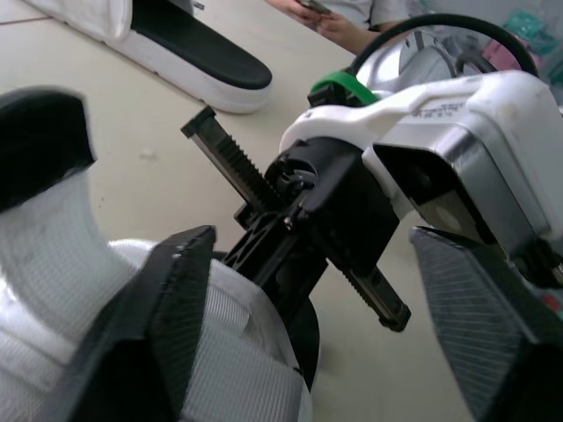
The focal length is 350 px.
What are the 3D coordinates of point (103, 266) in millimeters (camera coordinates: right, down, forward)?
(-37, 11, 70)

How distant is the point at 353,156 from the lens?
0.396ft

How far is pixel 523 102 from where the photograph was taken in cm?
7.4

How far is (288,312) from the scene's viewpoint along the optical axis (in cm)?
11.5

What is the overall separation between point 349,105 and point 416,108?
47 mm

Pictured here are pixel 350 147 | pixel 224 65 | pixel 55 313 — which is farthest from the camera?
pixel 224 65

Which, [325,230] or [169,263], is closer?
[169,263]

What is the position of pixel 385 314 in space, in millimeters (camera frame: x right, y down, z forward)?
(41, 41, 138)

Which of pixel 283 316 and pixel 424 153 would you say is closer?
pixel 424 153

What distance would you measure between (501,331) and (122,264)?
7.5 cm

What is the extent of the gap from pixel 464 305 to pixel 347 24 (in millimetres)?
872

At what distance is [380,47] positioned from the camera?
15.6 cm

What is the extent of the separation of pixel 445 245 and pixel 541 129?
3.3 centimetres

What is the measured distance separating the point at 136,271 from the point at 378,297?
0.092 metres

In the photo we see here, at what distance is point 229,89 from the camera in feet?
0.865

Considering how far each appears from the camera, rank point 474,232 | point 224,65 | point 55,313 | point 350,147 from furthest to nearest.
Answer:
point 224,65 > point 350,147 > point 474,232 > point 55,313

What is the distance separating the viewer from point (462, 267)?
7.8 centimetres

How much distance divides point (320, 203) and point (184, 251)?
1.87 inches

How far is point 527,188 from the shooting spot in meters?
0.078

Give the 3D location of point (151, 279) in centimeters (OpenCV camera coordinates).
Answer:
(-2.7, 1.4, 6.9)

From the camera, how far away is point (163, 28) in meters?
0.274

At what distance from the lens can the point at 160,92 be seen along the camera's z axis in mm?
261

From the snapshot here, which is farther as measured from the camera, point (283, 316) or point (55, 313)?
point (283, 316)
